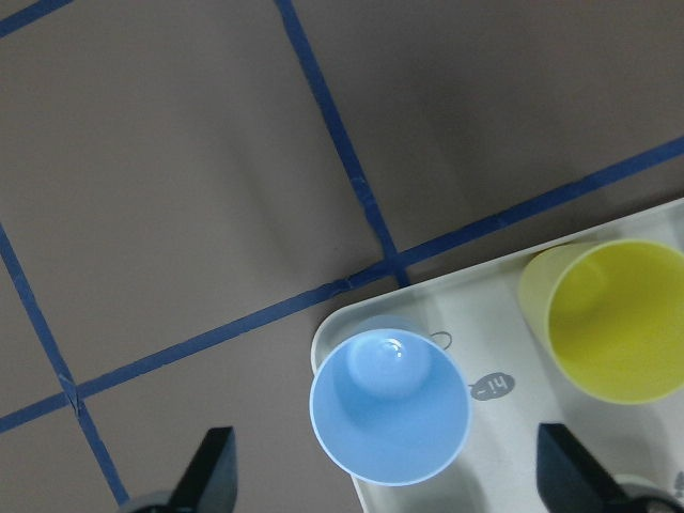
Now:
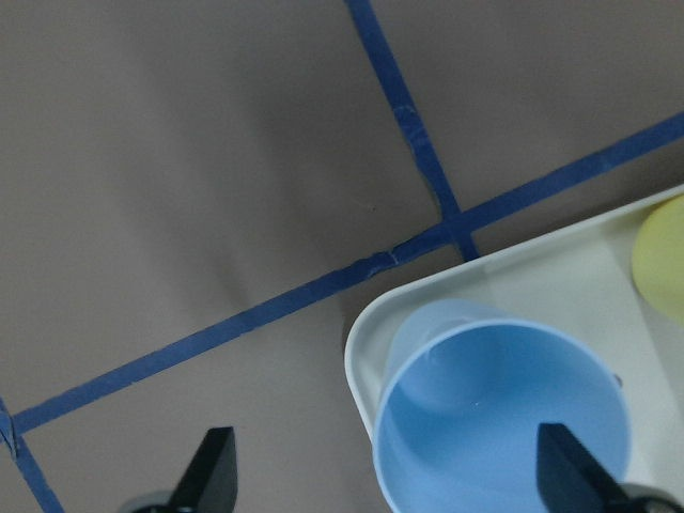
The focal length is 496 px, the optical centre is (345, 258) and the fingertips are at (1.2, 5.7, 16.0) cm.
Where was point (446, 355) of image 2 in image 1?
[383, 354]
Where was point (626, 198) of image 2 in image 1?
[516, 247]
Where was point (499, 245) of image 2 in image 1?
[425, 277]
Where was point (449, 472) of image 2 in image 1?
[374, 434]
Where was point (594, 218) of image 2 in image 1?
[492, 261]
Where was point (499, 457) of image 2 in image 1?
[409, 426]
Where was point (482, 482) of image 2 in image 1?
[394, 441]
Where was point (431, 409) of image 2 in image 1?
[369, 392]
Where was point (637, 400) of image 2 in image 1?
[527, 396]
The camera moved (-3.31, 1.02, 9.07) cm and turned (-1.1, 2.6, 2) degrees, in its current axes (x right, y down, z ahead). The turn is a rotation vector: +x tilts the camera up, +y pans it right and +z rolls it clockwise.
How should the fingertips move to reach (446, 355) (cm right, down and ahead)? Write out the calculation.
Match in image 1: (383, 354)
Lens distortion: small
Without the rotation = (383, 354) rotated by (1.1, -2.6, -2) degrees = (363, 343)
Disparity in x = 363 − 446 = -83 px
Pixels from centre = 363 − 345 = 18 px
Depth = (focal length × move right − pixels from centre × move ahead) / disparity = (496 × (-3.31) − 18 × 9.07) / (-83) = (-1641.76 − 163.26) / (-83) = -1805.02 / (-83) = 21.7 cm
Right of the camera = (x − centre x) × depth / focal length = (446 − 345) × 21.7 / 496 = 4.4 cm
Down from the camera = (y − centre y) × depth / focal length = (355 − 258) × 21.7 / 496 = 4.2 cm
From the fingertips = (right, down, depth) − fingertips = (4.4, 4.2, 21.7) − (1.2, 5.7, 16.0) = (3.2, -1.5, 5.7) cm
Is that point where the fingertips would close? no
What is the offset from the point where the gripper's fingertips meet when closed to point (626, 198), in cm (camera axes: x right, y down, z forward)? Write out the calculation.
Match in image 1: (516, 247)
Lens distortion: small
Without the rotation = (516, 247) rotated by (1.1, -2.6, -2) degrees = (491, 232)
Disparity in x = 491 − 626 = -135 px
Pixels from centre = 491 − 345 = 146 px
Depth = (focal length × move right − pixels from centre × move ahead) / disparity = (496 × (-3.31) − 146 × 9.07) / (-135) = (-1641.76 − 1324.22) / (-135) = -2965.98 / (-135) = 22.0 cm
Right of the camera = (x − centre x) × depth / focal length = (626 − 345) × 22.0 / 496 = 12.5 cm
Down from the camera = (y − centre y) × depth / focal length = (198 − 258) × 22.0 / 496 = -2.7 cm
From the fingertips = (right, down, depth) − fingertips = (12.5, -2.7, 22.0) − (1.2, 5.7, 16.0) = (11.3, -8.4, 6.0) cm
Is that point where the fingertips would close? no
